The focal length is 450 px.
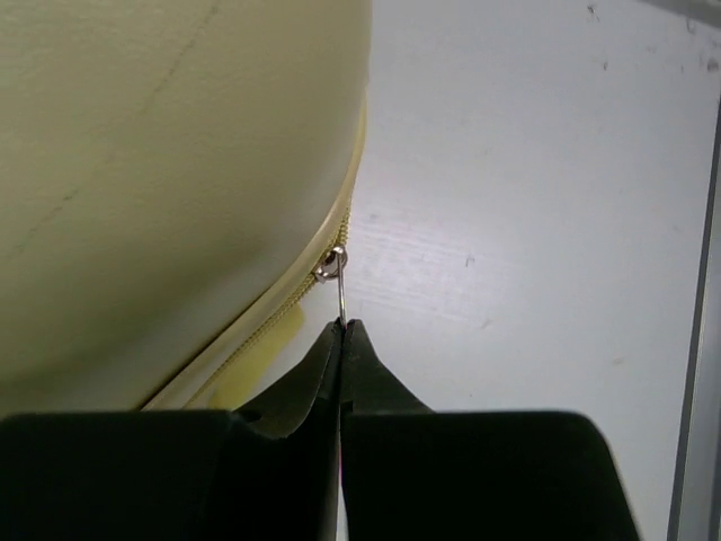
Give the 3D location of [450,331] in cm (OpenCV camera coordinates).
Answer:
(5.4, 3.6, 27.7)

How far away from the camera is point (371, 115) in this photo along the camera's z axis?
0.950 feet

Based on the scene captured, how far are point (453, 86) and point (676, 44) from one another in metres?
0.18

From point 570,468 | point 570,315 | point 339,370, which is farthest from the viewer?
point 570,315

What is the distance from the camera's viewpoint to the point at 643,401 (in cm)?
28.9

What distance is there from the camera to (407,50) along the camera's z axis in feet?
0.99

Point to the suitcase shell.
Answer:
[159, 159]

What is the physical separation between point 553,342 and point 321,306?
0.495 ft

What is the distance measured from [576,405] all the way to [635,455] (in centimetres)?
5.2

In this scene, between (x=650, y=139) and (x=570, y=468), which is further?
(x=650, y=139)

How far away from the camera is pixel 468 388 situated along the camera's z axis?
10.78 inches

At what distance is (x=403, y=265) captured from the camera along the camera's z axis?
10.98 inches

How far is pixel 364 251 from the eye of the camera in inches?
10.89

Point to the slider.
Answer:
[330, 265]

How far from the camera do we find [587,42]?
1.056 feet

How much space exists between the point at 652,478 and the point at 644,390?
0.180ft

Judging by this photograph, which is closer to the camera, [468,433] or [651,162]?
[468,433]

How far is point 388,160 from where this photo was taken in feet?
0.94

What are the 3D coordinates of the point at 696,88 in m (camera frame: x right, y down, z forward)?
(0.251, -0.139, 0.331)
